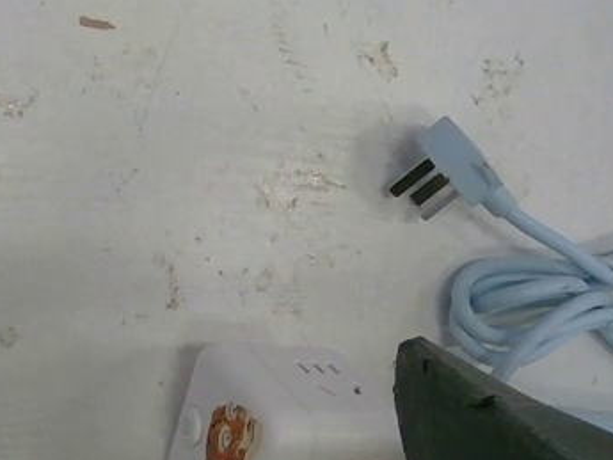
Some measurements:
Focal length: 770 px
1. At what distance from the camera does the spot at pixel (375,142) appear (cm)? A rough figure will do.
Around 33 centimetres.
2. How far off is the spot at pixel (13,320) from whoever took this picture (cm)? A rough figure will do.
Around 24 centimetres.
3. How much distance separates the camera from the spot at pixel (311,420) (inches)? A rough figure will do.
Around 9 inches.
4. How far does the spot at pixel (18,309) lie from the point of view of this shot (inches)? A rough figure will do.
Around 10 inches.
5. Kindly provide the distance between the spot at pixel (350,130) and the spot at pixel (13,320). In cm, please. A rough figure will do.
Around 15 centimetres.
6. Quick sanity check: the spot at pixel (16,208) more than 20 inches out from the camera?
No.
